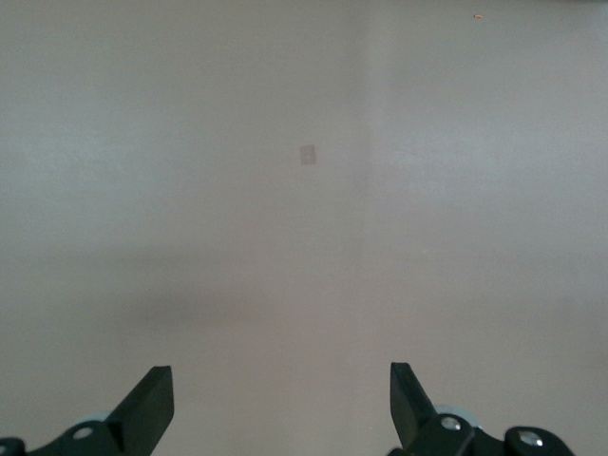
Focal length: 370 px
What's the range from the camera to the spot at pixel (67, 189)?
22.6 inches.
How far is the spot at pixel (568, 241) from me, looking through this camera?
24.0 inches.
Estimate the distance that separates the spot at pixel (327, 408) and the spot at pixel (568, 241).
19.4 inches.
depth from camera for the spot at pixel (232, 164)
22.8 inches.
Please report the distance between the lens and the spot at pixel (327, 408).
24.6 inches.
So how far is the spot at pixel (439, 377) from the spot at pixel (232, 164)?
19.6 inches.
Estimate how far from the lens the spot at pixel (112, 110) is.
22.2 inches.
